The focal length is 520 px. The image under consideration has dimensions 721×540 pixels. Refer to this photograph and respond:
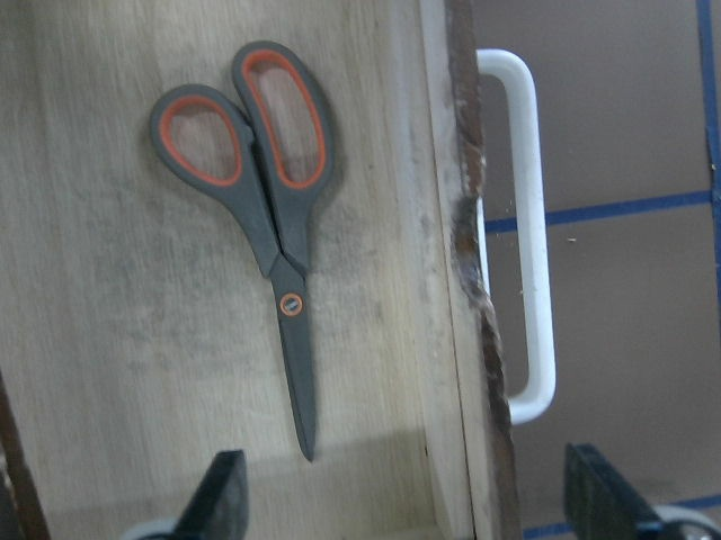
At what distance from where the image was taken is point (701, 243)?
38.6 centimetres

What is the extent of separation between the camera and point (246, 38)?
0.238 m

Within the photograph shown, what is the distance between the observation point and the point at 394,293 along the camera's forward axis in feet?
0.855

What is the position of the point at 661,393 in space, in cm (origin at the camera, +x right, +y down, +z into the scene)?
(22.9, 9.3, 39.8)

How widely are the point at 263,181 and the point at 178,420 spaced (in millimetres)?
121

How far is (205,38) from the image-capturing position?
23.6 cm

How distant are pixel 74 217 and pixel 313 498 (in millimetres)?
177

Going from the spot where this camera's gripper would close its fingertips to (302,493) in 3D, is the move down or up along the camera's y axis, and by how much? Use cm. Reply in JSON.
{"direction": "down", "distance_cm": 5.4}

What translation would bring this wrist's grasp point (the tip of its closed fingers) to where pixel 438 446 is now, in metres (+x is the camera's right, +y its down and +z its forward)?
(0.024, 0.025, 0.088)

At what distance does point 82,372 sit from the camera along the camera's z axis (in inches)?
9.59

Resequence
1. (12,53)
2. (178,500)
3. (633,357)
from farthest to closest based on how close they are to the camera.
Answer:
1. (633,357)
2. (178,500)
3. (12,53)

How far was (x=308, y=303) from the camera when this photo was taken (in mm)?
255

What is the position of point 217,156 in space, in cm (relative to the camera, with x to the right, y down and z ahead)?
(-6.7, -5.3, 24.2)

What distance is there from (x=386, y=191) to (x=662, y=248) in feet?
0.812

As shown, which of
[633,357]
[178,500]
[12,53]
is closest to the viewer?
[12,53]

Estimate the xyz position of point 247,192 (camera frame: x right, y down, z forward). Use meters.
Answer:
(-0.053, -0.036, 0.241)

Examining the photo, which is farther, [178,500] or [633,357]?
[633,357]

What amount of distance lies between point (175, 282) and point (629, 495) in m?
0.201

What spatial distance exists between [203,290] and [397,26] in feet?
0.495

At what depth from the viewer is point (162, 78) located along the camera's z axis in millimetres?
235

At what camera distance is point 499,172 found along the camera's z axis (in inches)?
14.61

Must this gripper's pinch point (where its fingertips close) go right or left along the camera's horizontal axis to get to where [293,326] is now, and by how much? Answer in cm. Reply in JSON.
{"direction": "left", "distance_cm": 4.5}

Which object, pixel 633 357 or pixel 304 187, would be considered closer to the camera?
pixel 304 187

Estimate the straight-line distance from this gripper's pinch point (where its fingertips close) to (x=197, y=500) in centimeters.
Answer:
6.5

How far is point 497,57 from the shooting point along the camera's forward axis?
0.726ft

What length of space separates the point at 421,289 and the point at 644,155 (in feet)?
0.805

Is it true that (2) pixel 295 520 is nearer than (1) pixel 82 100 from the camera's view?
No
